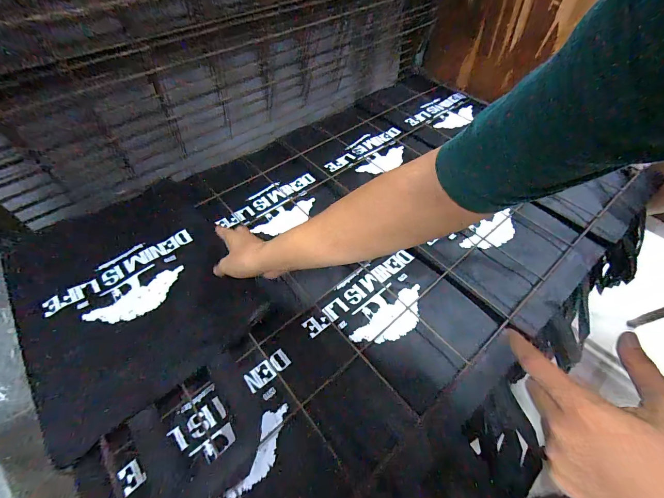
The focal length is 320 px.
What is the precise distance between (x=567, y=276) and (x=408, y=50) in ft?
2.44

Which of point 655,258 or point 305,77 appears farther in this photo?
point 655,258

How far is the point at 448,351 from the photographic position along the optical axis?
17.88 inches

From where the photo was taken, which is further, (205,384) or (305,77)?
(305,77)

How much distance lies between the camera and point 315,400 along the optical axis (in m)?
0.43

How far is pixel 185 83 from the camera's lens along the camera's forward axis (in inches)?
23.19

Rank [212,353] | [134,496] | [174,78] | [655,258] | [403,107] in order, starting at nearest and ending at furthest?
1. [134,496]
2. [212,353]
3. [174,78]
4. [403,107]
5. [655,258]

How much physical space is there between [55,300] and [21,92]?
0.31 meters

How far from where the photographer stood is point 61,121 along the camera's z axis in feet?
1.79

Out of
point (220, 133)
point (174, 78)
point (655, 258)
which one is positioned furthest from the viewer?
point (655, 258)

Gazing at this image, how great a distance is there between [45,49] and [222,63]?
24.5 cm

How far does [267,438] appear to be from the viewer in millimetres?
393

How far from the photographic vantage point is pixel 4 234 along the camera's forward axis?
596mm

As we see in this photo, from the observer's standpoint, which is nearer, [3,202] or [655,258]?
[3,202]

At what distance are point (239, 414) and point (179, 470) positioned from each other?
0.265 ft

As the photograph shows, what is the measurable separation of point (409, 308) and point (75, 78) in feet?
2.03

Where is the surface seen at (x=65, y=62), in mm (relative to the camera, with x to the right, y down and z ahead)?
(-388, -273, 484)

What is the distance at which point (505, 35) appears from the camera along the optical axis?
0.99 meters

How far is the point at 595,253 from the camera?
55.3 centimetres

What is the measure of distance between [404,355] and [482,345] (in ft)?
0.37

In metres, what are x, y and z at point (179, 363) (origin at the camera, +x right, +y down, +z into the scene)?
(-0.208, 0.157, 0.461)

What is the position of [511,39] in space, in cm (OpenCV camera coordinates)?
(57.9, -67.1, 98.9)

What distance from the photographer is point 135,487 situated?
37.9 centimetres
